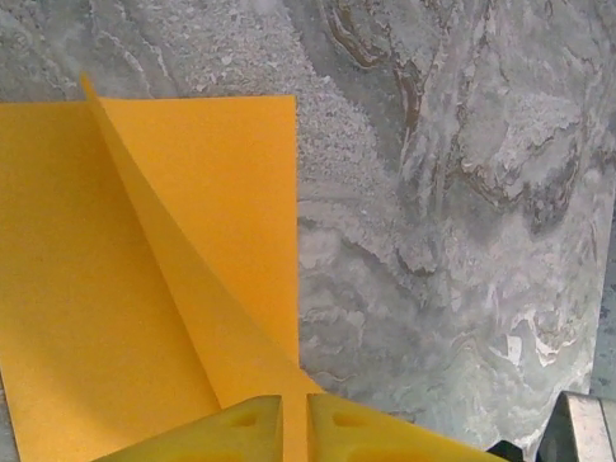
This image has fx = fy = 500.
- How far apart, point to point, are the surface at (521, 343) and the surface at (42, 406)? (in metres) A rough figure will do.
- About 0.34 metres
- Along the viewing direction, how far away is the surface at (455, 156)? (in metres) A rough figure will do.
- About 0.27 metres
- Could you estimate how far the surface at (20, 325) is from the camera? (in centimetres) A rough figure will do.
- About 12 centimetres
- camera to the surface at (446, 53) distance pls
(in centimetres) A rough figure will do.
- About 25 centimetres
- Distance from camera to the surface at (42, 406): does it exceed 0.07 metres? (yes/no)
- Yes
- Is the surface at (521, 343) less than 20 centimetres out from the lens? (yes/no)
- No
